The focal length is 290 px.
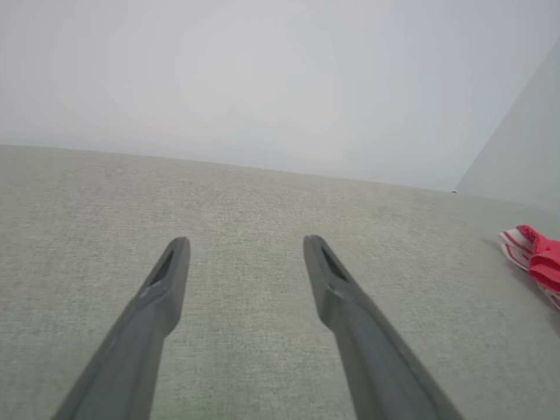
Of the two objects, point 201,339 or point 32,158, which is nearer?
point 201,339

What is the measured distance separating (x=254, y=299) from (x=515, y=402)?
0.613 feet

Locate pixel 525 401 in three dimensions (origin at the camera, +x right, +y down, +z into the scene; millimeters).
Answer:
(165, 129, 201)

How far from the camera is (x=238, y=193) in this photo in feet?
0.956

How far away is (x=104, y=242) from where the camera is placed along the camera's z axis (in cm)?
20.1

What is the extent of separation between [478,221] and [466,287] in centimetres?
15.4

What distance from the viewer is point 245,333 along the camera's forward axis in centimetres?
18.0

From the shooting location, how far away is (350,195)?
1.134 ft

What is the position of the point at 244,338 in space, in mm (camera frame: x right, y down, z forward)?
(-23, 80, 177)

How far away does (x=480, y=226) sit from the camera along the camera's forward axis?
37.3 cm

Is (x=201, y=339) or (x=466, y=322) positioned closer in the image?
(x=201, y=339)

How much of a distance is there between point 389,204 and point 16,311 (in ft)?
1.165

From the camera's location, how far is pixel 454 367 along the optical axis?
8.02 inches

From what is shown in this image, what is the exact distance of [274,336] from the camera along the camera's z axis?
0.183 metres

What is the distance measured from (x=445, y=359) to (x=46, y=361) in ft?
0.814

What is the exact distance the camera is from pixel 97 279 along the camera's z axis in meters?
0.178
